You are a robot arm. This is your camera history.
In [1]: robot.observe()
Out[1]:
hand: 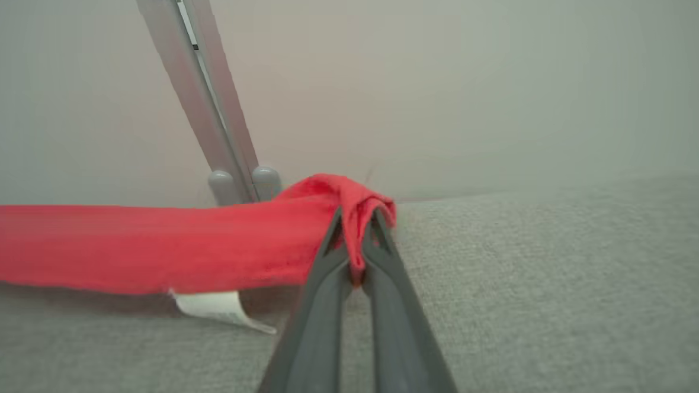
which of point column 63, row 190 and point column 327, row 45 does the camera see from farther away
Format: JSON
{"answer": "point column 63, row 190"}

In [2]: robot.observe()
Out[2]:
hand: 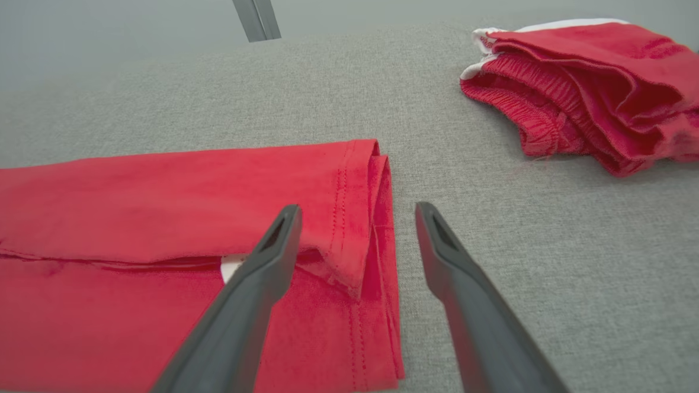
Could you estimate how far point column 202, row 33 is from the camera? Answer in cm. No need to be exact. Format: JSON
{"answer_cm": 61}

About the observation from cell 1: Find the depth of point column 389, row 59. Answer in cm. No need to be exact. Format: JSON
{"answer_cm": 35}

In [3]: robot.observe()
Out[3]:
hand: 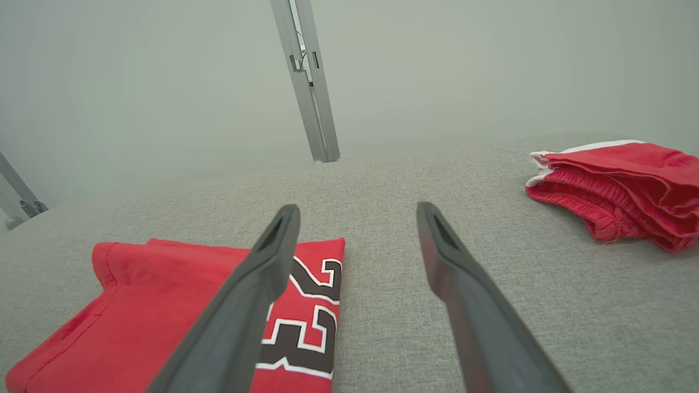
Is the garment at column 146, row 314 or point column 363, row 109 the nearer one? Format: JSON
{"answer": "garment at column 146, row 314"}

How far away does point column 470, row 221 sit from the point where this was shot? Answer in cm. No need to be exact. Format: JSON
{"answer_cm": 28}

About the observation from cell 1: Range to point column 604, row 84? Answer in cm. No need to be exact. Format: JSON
{"answer_cm": 37}

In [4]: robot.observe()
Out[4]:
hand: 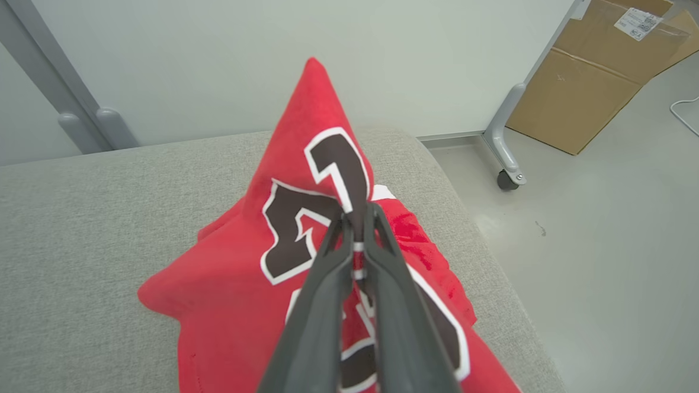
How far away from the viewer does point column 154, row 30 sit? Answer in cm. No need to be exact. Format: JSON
{"answer_cm": 45}

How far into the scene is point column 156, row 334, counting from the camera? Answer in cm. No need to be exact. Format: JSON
{"answer_cm": 22}

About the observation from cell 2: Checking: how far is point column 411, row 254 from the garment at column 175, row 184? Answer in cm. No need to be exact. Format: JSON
{"answer_cm": 16}

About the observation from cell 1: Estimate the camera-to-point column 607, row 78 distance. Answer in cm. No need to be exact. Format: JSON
{"answer_cm": 37}

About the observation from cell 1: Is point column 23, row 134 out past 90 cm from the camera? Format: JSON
{"answer": false}

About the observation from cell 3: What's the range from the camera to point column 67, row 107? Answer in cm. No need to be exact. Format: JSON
{"answer_cm": 75}

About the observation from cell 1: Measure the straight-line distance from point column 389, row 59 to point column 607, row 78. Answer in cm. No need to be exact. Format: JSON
{"answer_cm": 29}

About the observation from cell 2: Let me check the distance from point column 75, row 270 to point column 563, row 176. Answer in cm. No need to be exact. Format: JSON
{"answer_cm": 30}

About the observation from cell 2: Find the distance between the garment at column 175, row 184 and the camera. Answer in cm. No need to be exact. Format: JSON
{"answer_cm": 19}

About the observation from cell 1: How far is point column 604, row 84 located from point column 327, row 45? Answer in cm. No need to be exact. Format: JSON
{"answer_cm": 36}

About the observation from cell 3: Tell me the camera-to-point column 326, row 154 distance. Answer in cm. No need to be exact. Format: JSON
{"answer_cm": 77}

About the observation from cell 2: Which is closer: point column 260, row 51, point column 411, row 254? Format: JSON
{"answer": "point column 411, row 254"}

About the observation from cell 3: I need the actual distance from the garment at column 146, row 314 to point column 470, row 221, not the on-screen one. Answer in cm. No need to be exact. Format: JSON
{"answer_cm": 28}

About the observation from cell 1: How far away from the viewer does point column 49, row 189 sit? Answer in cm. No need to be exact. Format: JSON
{"answer_cm": 45}

